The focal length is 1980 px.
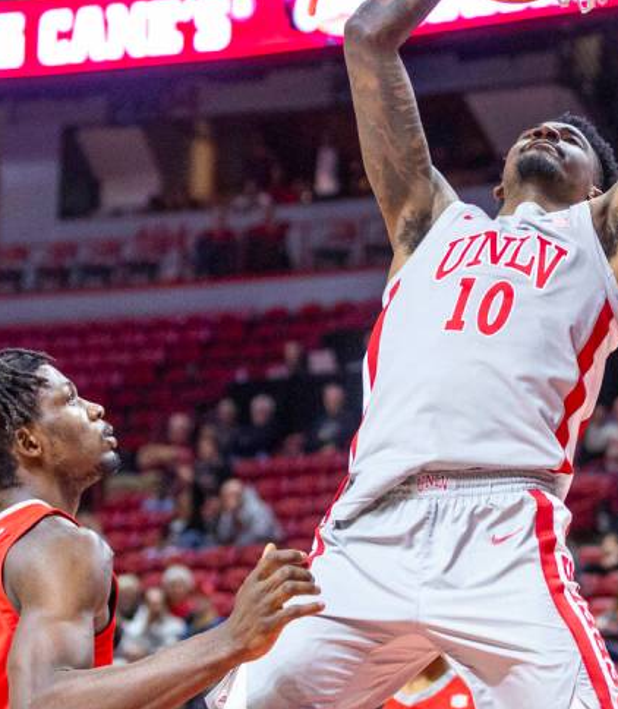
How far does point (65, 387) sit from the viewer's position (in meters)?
3.94

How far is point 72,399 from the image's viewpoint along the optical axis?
3.94 meters

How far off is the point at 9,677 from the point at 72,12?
15.9 meters

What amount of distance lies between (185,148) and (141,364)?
467 cm

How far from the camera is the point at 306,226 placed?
70.4ft

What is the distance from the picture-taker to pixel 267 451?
16.7 m

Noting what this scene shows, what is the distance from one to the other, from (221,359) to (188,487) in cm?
428

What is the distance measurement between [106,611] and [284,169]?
65.0ft

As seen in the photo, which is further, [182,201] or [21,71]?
[182,201]

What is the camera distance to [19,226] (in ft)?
75.9

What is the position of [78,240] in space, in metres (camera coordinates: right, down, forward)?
(-2.64, -1.30, 22.74)

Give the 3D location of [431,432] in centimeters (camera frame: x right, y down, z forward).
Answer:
(25, 16, 406)

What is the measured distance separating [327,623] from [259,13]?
14368 mm

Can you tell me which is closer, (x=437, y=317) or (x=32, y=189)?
(x=437, y=317)

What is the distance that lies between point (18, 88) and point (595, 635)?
1897cm

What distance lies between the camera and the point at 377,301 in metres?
19.5

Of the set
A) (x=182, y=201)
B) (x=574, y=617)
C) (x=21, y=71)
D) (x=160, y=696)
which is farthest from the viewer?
(x=182, y=201)

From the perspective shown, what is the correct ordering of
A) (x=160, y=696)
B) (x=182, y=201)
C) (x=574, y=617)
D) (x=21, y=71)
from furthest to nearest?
(x=182, y=201)
(x=21, y=71)
(x=574, y=617)
(x=160, y=696)

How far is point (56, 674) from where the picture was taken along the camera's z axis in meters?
3.34

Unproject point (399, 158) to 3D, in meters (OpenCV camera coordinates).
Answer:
(0.21, -0.45, 4.51)

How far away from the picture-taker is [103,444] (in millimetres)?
3915

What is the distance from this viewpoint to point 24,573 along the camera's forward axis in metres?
3.49
